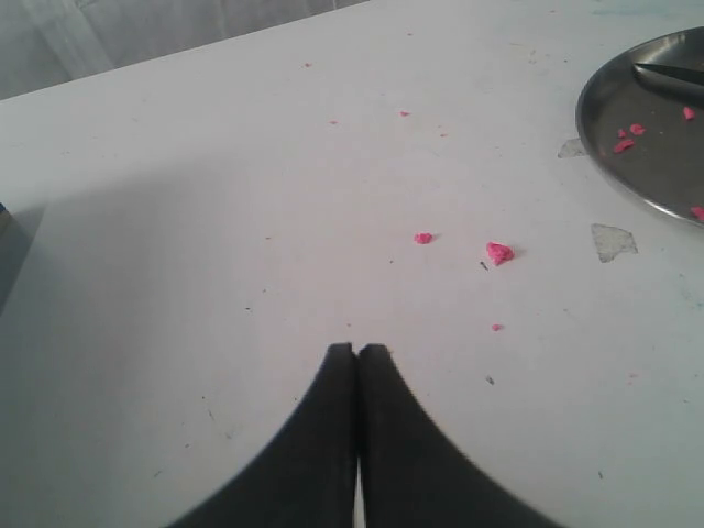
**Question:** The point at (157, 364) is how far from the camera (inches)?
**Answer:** Close to 12.0 in.

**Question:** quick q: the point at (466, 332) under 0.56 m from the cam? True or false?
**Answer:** true

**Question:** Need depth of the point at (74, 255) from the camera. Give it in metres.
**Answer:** Roughly 0.394 m from the viewpoint.

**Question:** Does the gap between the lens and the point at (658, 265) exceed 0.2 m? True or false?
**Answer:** true

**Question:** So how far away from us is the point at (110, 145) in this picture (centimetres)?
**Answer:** It's roughly 50.9 cm from the lens.

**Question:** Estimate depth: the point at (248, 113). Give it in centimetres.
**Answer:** Looks like 50.3 cm.

